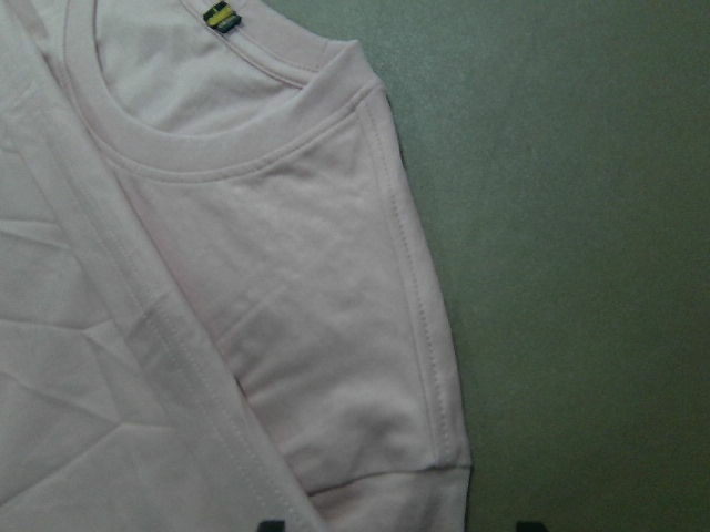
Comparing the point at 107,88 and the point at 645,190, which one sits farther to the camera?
the point at 107,88

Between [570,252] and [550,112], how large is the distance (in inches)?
1.96

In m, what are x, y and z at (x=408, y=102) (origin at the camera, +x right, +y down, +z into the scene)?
(0.019, -0.060, 0.190)

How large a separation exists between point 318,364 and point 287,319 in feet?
0.064

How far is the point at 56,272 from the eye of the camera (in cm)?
21.0

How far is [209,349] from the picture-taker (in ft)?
0.596

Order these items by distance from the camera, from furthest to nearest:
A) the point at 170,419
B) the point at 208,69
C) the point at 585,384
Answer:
the point at 208,69 > the point at 170,419 > the point at 585,384

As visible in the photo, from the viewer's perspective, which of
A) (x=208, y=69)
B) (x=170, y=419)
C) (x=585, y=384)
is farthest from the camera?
(x=208, y=69)

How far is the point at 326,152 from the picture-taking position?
0.630 ft

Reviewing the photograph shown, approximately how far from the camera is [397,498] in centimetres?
15.6

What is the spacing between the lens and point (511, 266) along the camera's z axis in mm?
165

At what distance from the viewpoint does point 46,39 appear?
0.814ft

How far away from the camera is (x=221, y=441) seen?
0.563 ft

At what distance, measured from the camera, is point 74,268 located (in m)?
0.208

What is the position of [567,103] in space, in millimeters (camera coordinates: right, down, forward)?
(72, -55, 174)

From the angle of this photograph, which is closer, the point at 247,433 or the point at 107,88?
the point at 247,433

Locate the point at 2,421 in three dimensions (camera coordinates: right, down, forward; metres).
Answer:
(-0.138, 0.061, 0.199)

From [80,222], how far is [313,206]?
0.099m

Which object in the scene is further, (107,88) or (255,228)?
(107,88)

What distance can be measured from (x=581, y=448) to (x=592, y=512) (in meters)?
0.017

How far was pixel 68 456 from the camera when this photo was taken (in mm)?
188

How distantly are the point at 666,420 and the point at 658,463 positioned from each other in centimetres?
1.2

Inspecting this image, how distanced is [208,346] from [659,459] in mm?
145
